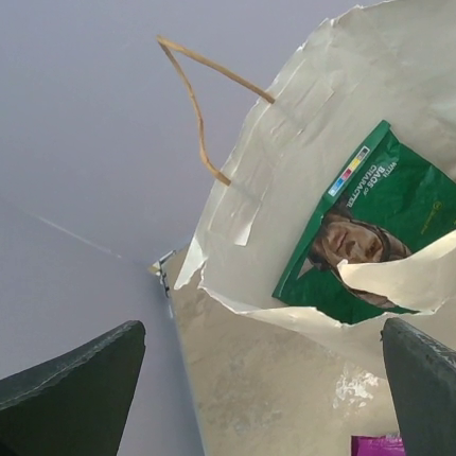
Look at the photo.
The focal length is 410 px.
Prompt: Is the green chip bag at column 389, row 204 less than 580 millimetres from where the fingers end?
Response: Yes

